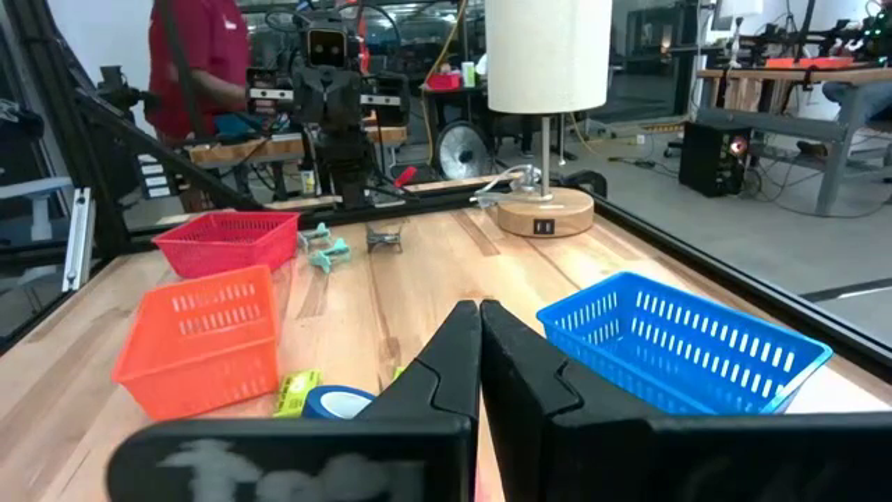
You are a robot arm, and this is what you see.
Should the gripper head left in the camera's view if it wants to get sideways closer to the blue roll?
yes
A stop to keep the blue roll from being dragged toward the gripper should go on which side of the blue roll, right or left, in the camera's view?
right
